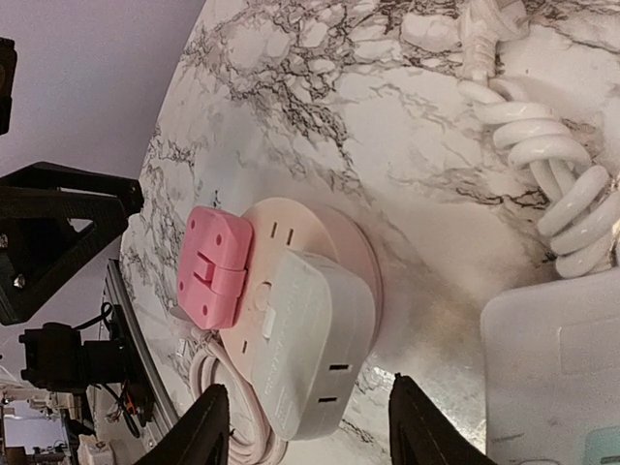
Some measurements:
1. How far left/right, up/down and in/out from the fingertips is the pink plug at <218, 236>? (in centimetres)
Left by 4.5 centimeters; up by 0.9 centimeters; forward by 9.3 centimeters.
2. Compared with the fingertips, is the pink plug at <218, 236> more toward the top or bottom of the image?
Top.
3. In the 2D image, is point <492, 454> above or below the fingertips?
Below.
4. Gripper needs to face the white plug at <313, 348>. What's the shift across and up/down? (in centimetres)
Right by 0.2 centimeters; up by 1.3 centimeters.
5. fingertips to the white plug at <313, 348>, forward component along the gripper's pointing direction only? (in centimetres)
1.0 centimeters.
